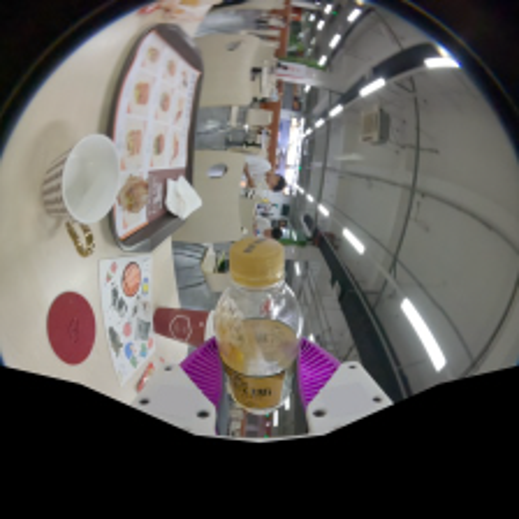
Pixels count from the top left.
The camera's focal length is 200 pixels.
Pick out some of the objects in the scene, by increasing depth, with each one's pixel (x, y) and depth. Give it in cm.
- sticker sheet: [123, 281], 26.0 cm
- dark red card: [184, 325], 35.6 cm
- white crumpled napkin: [181, 200], 39.1 cm

